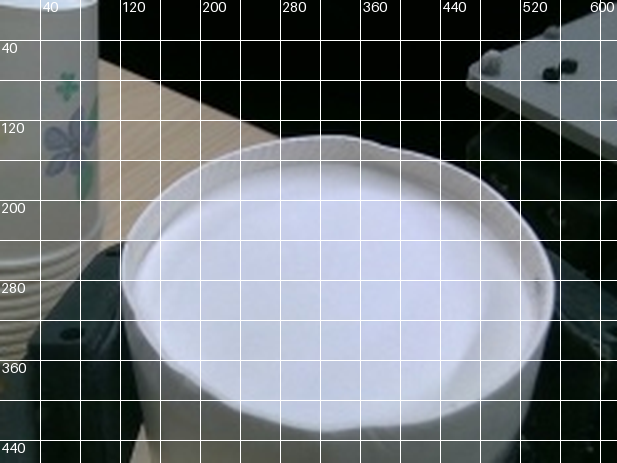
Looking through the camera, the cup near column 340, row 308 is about 7.6 cm away.
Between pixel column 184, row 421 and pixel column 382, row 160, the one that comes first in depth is pixel column 184, row 421.
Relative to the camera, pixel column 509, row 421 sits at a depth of 7.1 cm.
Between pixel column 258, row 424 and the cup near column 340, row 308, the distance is 2.0 cm.
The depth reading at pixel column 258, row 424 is 6.2 cm.
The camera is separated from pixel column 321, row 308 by 7.6 cm.
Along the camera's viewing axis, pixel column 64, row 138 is 17.1 cm out.
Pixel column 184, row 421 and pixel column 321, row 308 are 2.3 cm apart.
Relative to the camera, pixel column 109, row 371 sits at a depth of 7.4 cm.
